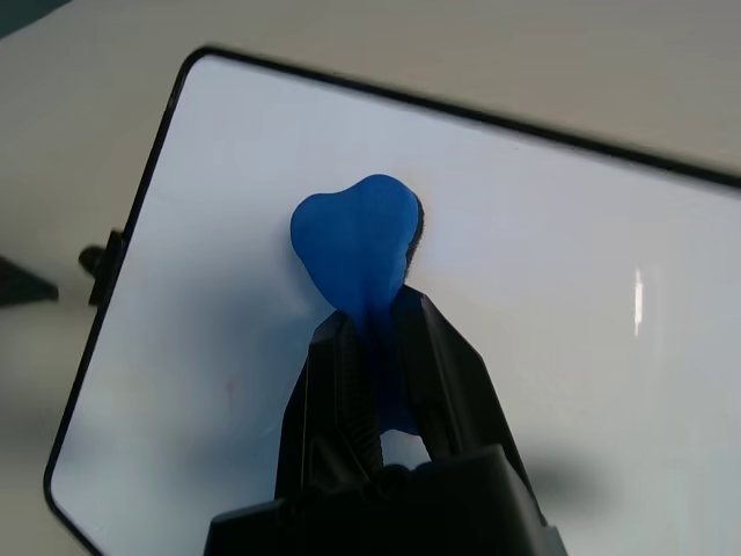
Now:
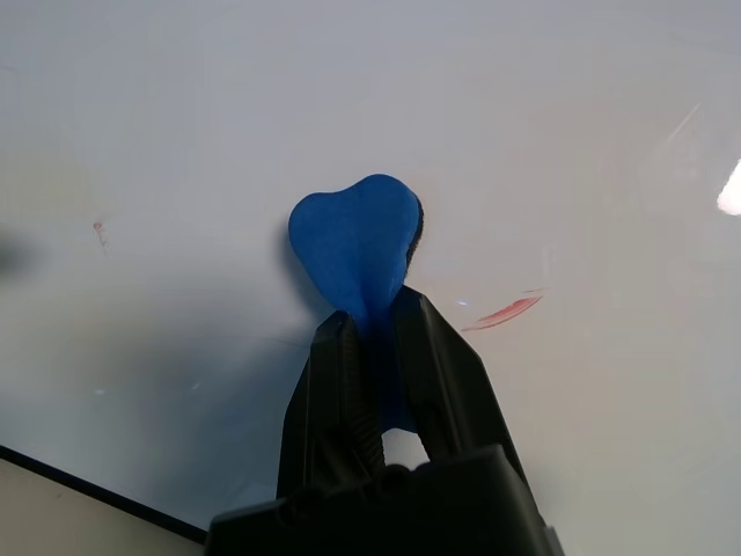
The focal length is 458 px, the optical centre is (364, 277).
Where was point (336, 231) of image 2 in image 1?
moved
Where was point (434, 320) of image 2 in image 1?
on the gripper
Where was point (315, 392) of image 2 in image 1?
on the gripper
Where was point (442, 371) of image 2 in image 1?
on the gripper
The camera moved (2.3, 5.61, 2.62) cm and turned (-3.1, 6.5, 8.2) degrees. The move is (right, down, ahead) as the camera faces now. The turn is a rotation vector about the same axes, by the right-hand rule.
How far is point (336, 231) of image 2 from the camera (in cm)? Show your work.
Same point in image 1: it moved, so can't triangulate
Estimated depth ~ 13.4 cm
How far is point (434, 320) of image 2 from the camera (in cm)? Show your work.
Same point in image 1: it moves with the camera, so can't triangulate
Estimated depth ~ 10.4 cm
